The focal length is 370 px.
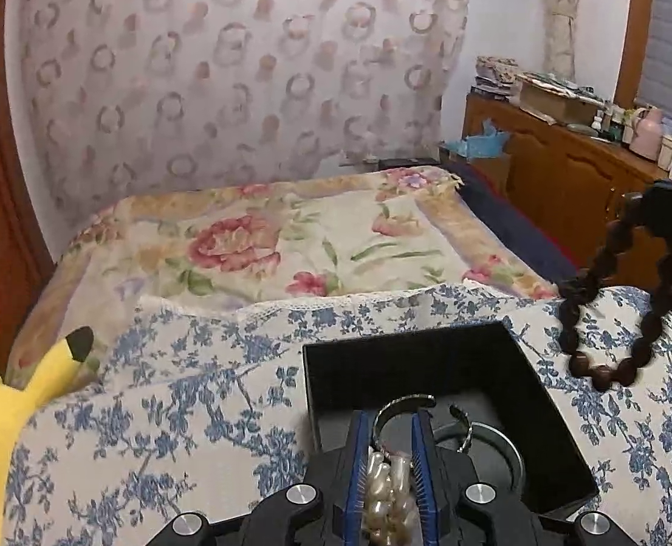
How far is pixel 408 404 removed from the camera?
0.231 metres

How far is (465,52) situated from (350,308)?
1888 millimetres

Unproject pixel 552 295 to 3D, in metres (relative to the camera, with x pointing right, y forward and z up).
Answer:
(0.494, 0.755, -0.040)

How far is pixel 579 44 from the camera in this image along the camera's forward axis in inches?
57.54

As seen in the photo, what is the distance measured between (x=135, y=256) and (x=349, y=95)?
139.3 centimetres

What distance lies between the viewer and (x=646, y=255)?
3.410 ft

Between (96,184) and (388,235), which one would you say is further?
(96,184)

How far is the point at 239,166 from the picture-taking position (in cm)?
189.8

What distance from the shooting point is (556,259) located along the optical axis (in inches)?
35.13

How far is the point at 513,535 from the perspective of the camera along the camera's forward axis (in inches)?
2.11

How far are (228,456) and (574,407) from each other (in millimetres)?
252

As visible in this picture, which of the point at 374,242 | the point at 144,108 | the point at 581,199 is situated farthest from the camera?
the point at 144,108

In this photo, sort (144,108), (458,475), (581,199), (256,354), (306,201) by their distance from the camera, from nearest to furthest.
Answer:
(458,475), (256,354), (306,201), (581,199), (144,108)

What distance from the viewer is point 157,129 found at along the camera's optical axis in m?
1.645

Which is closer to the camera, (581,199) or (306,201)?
(306,201)

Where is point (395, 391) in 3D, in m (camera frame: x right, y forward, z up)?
(0.039, 0.235, -0.078)

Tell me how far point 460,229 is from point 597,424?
2.844ft

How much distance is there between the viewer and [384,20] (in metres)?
1.615

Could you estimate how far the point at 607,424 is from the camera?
208 millimetres

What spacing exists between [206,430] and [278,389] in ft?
0.198

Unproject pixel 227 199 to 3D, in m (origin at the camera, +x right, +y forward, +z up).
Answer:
(-0.365, 1.205, 0.253)

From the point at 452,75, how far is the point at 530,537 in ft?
7.526

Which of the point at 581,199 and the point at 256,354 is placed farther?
the point at 581,199
